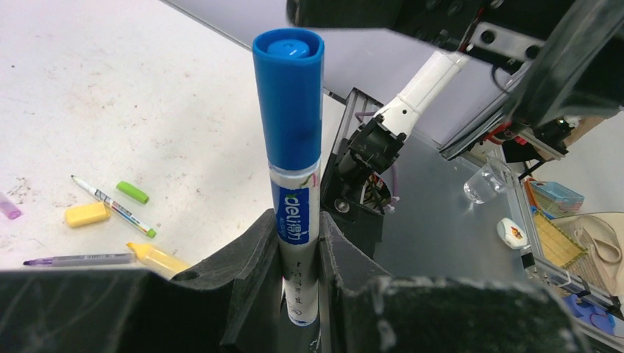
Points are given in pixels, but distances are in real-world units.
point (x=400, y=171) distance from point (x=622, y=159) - 2539 mm
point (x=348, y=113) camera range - 762 mm
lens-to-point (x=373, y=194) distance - 636 mm
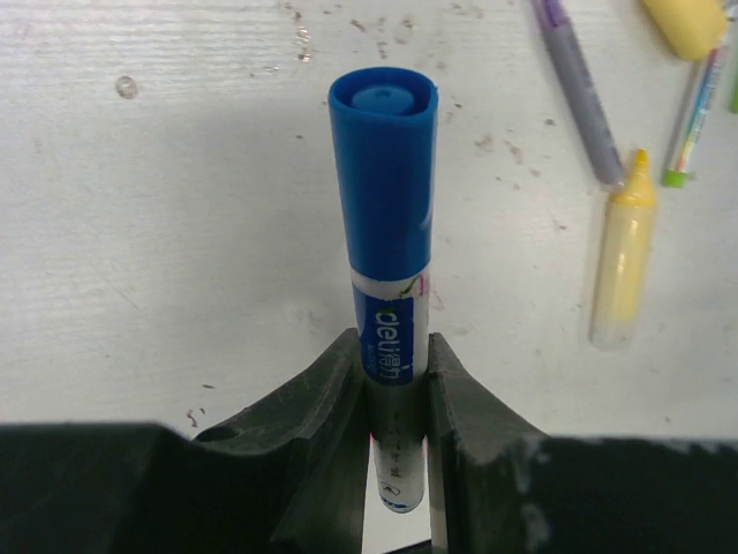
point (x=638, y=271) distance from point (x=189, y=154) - 212 mm
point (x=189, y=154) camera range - 185 mm
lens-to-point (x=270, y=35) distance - 179 mm
